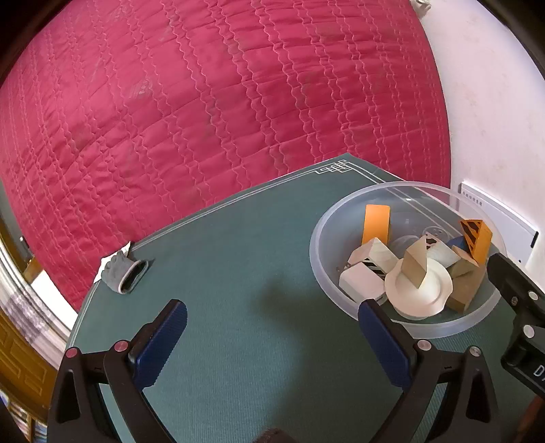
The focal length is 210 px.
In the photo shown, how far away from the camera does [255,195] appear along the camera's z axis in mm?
454

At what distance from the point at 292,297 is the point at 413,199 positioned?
0.218 m

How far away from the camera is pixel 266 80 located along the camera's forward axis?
1.238 feet

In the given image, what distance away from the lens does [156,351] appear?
7.0 centimetres

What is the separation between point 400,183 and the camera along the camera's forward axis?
253 millimetres

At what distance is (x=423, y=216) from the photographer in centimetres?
23.2

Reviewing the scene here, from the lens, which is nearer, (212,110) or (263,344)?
(263,344)

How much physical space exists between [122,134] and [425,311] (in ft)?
2.060

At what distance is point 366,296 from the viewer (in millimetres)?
160

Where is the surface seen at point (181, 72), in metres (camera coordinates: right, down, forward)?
(-0.209, -0.377, 0.326)

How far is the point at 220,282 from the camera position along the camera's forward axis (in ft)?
0.891

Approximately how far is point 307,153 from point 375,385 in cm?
49.4

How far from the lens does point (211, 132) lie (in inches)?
16.69

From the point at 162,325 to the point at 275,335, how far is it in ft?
0.430

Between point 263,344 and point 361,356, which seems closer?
point 361,356

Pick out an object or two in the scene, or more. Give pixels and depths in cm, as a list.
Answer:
- grey glove (128, 273): 32.0 cm

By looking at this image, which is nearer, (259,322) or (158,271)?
(259,322)

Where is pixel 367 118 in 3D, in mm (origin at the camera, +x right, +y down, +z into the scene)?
(253, -325, 457)
